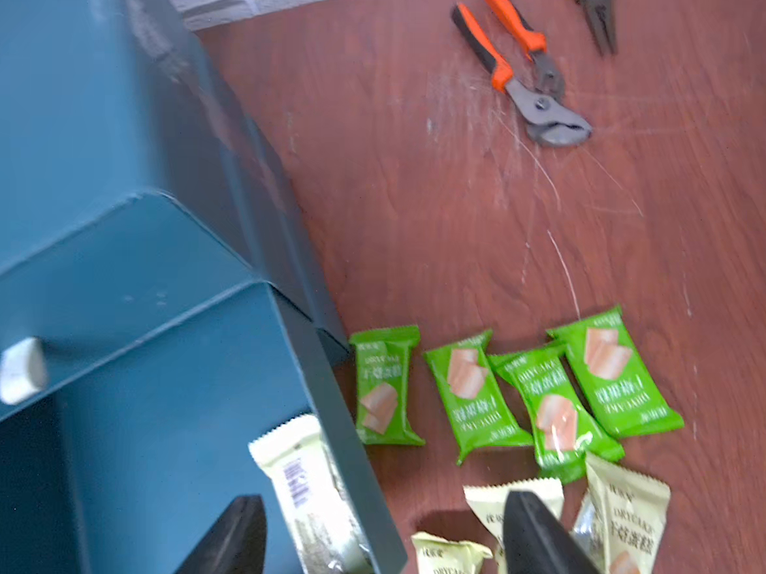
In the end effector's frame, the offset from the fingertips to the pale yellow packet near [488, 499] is 5cm to the right, 13cm down and 11cm forward.
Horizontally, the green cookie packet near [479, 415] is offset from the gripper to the right.
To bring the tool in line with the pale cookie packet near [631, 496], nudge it right.
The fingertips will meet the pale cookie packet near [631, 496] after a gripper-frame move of 13cm to the right, 13cm down and 11cm forward.
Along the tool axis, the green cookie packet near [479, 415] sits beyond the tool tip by 15cm.
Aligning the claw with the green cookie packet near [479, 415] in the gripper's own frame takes 6cm to the right and 12cm down.
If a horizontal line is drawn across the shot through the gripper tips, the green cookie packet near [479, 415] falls above it.
